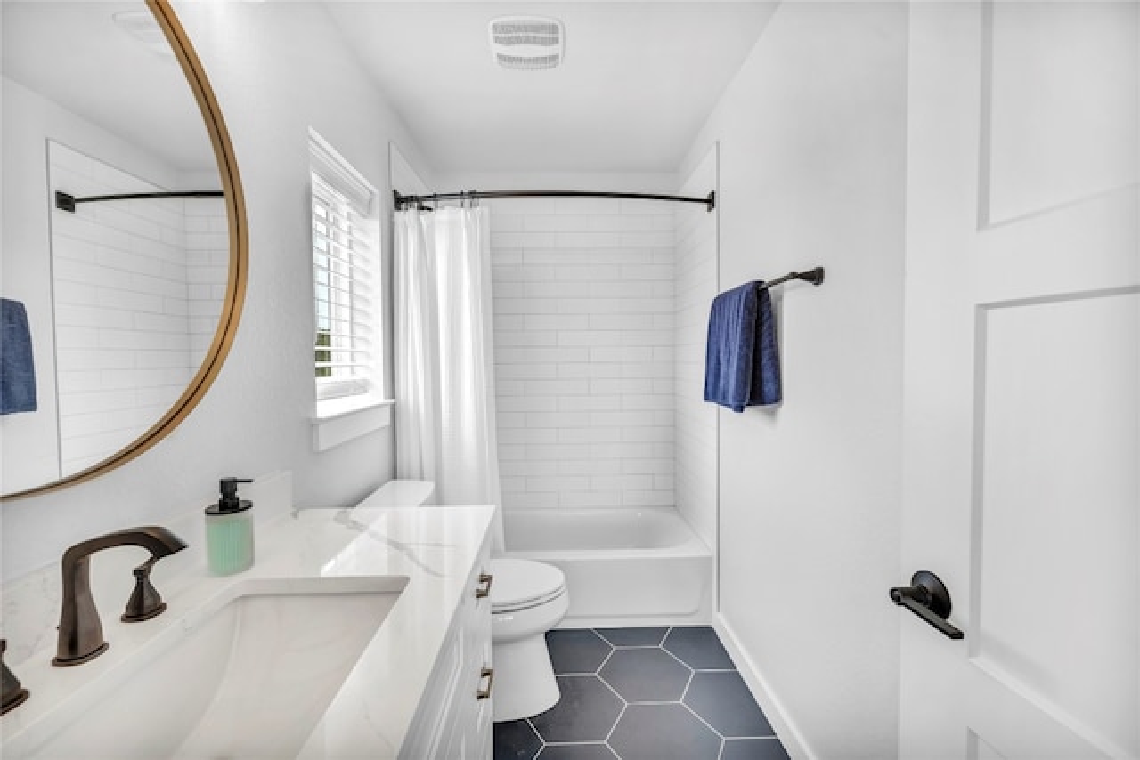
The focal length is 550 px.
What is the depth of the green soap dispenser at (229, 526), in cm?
101.4
